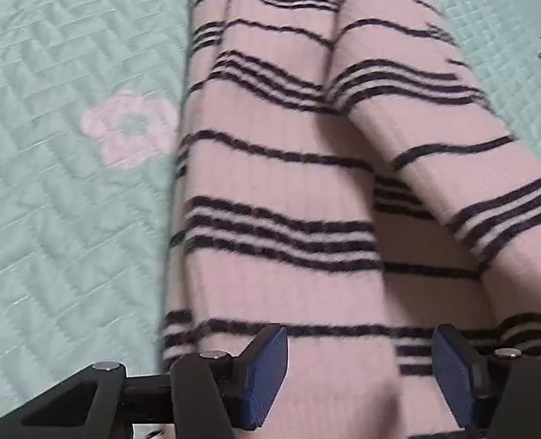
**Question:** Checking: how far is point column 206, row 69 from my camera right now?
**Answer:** 10.1 in

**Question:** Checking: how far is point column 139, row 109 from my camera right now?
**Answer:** 9.9 in

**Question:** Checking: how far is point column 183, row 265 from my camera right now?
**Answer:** 7.6 in

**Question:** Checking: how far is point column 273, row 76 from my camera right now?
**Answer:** 9.9 in

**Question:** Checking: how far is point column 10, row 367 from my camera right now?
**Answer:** 6.4 in

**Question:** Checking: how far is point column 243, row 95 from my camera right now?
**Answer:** 9.3 in

